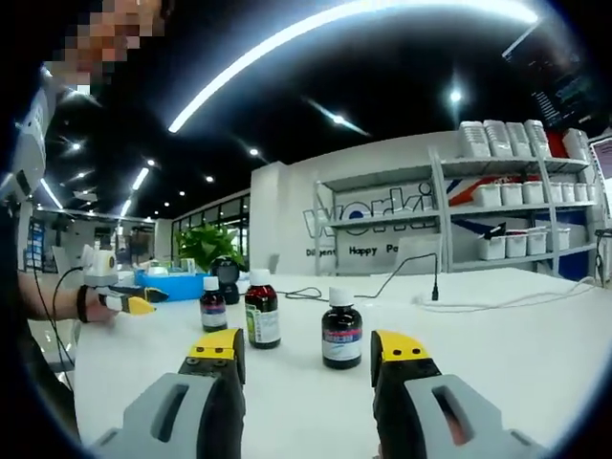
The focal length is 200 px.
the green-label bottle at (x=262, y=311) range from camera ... 9.9 in
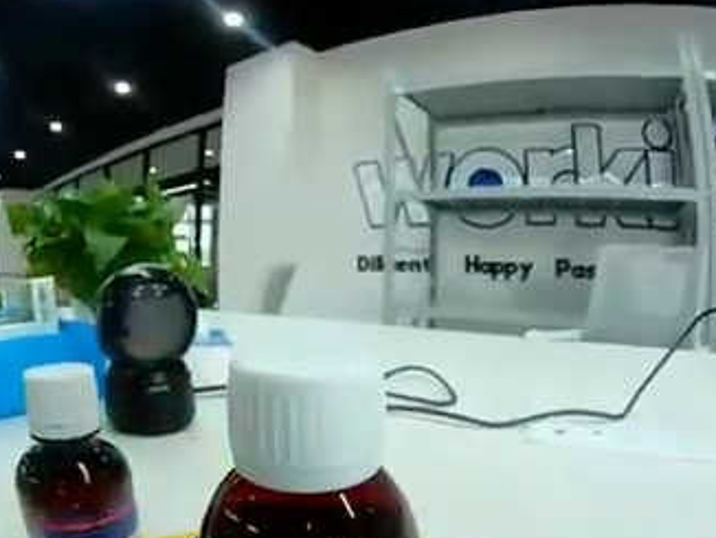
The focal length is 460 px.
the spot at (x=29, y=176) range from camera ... 228.6 in
